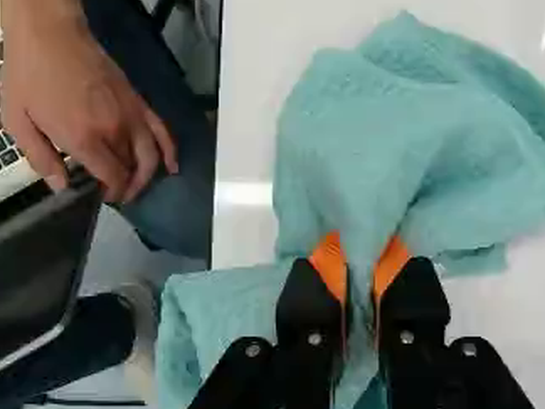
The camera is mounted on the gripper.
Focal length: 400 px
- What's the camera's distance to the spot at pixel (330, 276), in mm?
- 131 mm.
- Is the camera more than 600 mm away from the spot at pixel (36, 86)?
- No.
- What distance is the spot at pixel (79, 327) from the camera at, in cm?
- 71.5 cm.
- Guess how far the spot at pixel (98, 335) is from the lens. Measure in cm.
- 75.5 cm.
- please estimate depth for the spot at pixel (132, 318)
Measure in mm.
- 885 mm.
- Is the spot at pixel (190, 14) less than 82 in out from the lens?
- Yes.
